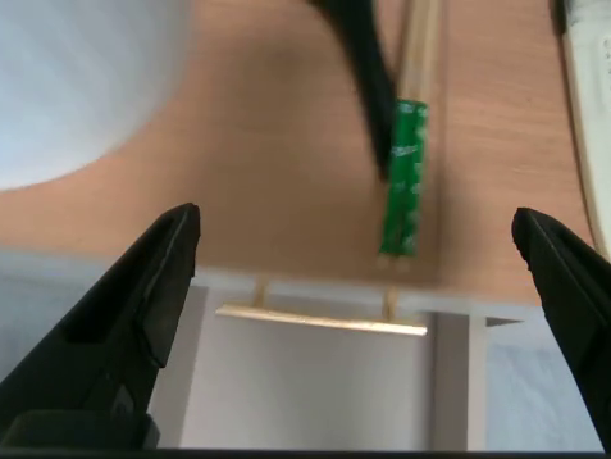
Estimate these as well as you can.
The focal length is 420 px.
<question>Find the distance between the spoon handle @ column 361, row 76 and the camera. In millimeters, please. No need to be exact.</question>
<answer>214 mm</answer>
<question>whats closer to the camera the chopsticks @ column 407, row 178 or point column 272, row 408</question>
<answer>the chopsticks @ column 407, row 178</answer>
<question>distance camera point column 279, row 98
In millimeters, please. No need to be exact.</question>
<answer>224 mm</answer>
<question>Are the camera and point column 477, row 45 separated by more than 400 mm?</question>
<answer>no</answer>
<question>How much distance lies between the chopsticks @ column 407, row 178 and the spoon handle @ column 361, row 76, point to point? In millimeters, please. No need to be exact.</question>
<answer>60 mm</answer>
